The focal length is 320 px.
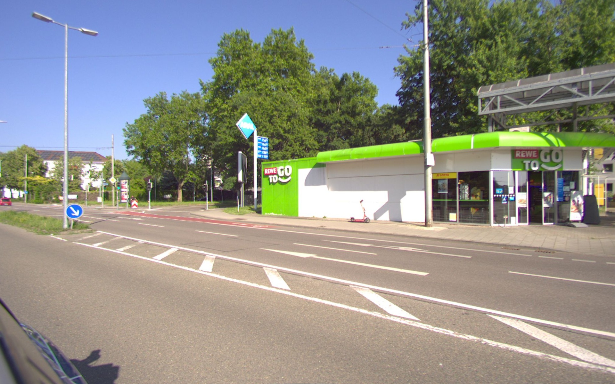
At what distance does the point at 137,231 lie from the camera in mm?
13931

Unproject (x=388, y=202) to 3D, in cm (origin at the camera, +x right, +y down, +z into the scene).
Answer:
(460, 59, 1722)

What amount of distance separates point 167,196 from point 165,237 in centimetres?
6493

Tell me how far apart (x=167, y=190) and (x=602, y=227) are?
3022 inches

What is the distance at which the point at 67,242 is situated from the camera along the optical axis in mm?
10337

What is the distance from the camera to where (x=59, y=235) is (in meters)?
12.6

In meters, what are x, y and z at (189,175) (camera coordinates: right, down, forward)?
(-19.65, -2.55, 55.26)

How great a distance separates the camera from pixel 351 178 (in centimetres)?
1866

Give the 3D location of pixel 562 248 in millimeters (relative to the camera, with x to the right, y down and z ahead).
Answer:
(7962, 1711, 9803)

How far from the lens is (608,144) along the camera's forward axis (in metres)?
13.1

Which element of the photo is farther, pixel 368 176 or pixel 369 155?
pixel 368 176

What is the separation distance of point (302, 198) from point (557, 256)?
14090mm

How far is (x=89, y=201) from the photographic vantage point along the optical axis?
64.2m

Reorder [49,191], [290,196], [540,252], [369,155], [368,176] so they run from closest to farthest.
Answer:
1. [540,252]
2. [369,155]
3. [368,176]
4. [290,196]
5. [49,191]

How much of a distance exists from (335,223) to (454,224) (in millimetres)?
5763

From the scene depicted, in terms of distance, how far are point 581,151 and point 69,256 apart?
19.6 meters

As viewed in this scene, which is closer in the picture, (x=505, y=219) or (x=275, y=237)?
(x=275, y=237)

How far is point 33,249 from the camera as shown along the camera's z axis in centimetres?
911

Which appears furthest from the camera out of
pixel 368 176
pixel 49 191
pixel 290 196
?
pixel 49 191

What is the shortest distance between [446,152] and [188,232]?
1236 cm

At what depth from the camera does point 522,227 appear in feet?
43.5

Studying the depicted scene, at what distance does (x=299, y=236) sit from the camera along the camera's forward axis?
1236 centimetres

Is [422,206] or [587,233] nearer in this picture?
[587,233]
